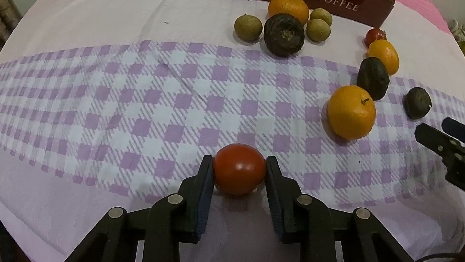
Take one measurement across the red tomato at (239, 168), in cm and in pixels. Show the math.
Actual size ≈ 3.0 cm
Edges: (237, 143), (242, 195)
Size in pixels = √((242 - 237)² + (195 - 143)²) = 52 px
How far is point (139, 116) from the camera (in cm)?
14.1
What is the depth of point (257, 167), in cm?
10.6
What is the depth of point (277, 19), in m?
0.158
